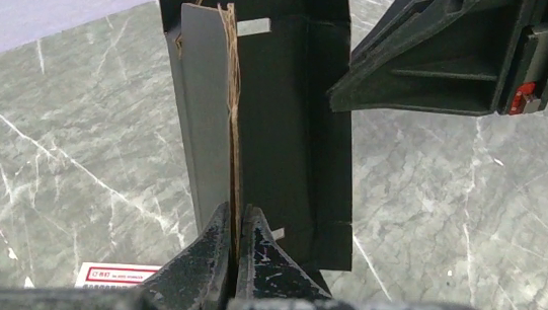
- For this image, determine the depth of the point at column 331, row 4.
[A] 21cm
[B] 6cm
[C] 12cm
- A
- Which sits in front relative to the camera, the point at column 498, row 208 or the point at column 546, row 288?
[A] the point at column 546, row 288
[B] the point at column 498, row 208
- A
- Please estimate how far the point at column 374, row 120 lies from the point at column 498, row 208.
[A] 23cm
[B] 4cm
[C] 13cm
[D] 7cm
- C
- How much farther off is the point at column 374, row 120 than the point at column 391, row 272?
[A] 11cm
[B] 6cm
- A
- Looking at this photo, what's the depth of the point at column 286, row 123?
[A] 197cm
[B] 24cm
[C] 48cm
[D] 97cm
- B
- Depth of the point at column 92, row 191 from the viewer?
[A] 33cm
[B] 62cm
- A
- Estimate the real-world distance between the point at column 92, row 191 and the point at column 331, row 4.
[A] 75cm
[B] 50cm
[C] 34cm
[D] 23cm
- D
